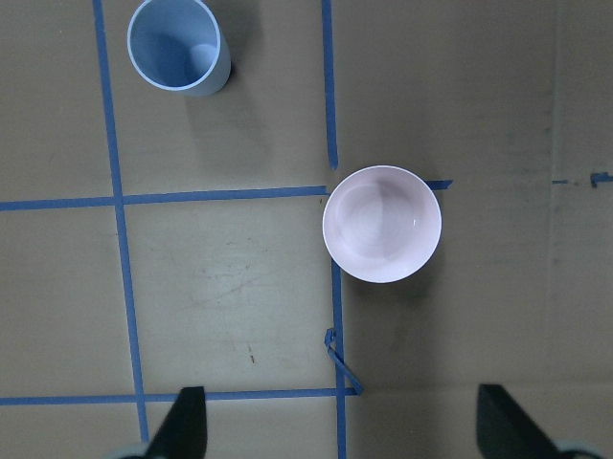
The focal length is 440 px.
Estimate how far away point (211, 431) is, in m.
0.535
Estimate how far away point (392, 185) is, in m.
0.468
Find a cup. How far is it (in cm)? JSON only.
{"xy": [177, 47], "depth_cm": 44.7}
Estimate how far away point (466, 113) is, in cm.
46.9
